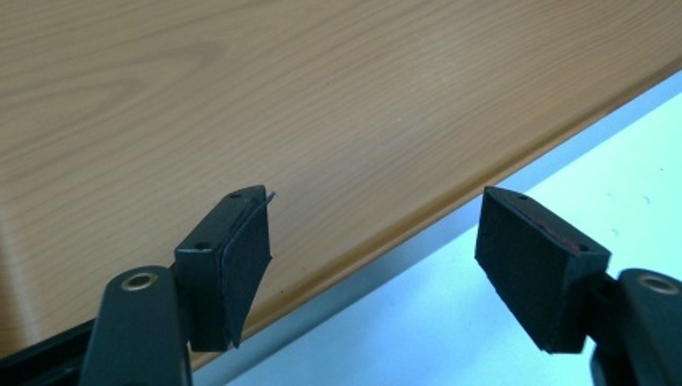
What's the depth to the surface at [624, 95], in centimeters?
Estimated at 16.0 cm.
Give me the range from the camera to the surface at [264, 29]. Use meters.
Looks like 0.169 m.
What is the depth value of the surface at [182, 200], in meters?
The surface at [182, 200] sits about 0.137 m away.
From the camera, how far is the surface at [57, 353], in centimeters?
The camera is 5.9 cm from the surface at [57, 353].
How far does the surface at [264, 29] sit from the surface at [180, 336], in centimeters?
That's roughly 15.4 cm.
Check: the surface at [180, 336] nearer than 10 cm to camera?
Yep
